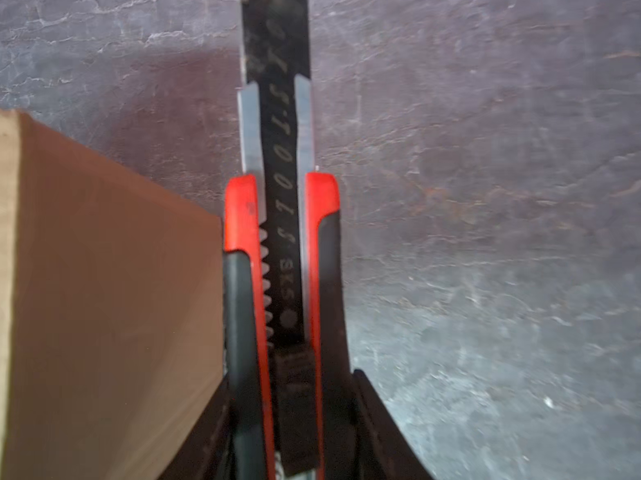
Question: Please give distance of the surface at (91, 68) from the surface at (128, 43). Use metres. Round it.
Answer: Roughly 0.04 metres in a straight line.

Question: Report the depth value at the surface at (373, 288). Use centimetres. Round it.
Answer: I'd estimate 22 centimetres.

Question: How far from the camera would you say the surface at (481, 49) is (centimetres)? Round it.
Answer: Somewhere near 24 centimetres.

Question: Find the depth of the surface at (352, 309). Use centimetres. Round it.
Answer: I'd say 22 centimetres.

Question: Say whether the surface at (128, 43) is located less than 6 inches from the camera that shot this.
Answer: no

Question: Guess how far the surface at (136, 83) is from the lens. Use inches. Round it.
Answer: Maybe 9 inches.

